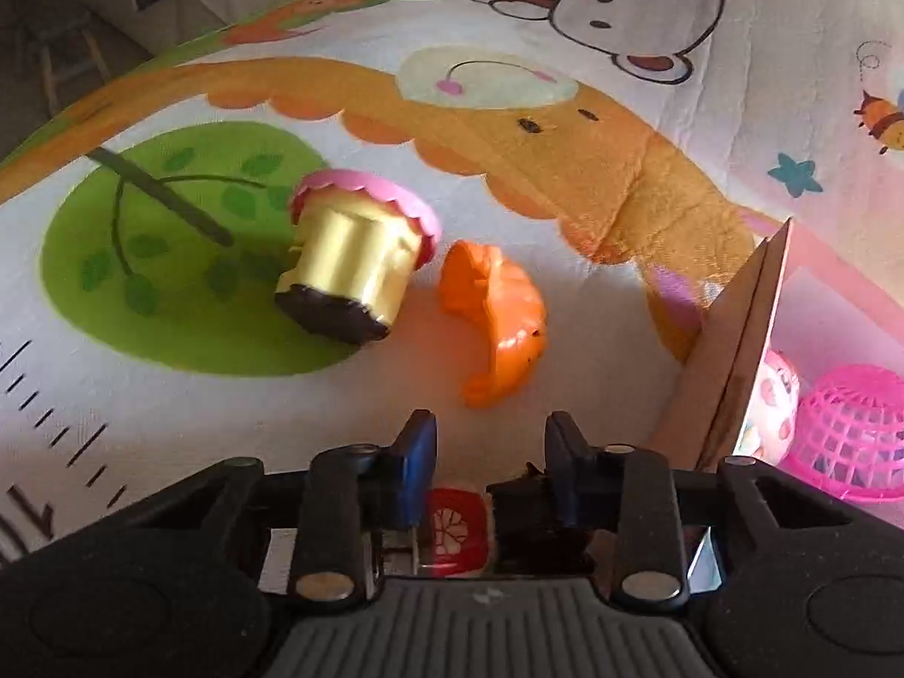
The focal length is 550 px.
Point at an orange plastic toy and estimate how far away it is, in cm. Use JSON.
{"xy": [486, 288], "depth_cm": 17.4}
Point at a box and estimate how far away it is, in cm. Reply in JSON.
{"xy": [796, 298], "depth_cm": 21.6}
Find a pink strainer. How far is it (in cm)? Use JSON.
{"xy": [865, 442], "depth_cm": 16.7}
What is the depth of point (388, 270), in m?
0.176
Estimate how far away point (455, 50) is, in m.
0.366
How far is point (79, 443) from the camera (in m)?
0.139
